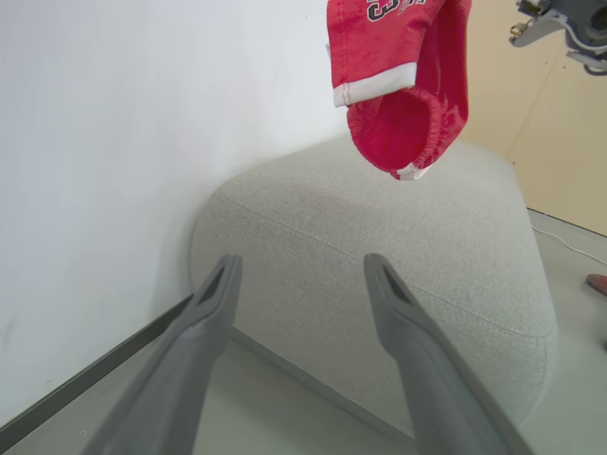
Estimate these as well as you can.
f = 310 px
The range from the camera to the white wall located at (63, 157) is 13 in.
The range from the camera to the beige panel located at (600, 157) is 54 in.
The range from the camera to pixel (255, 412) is 22 in.
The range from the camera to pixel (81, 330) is 19 in.
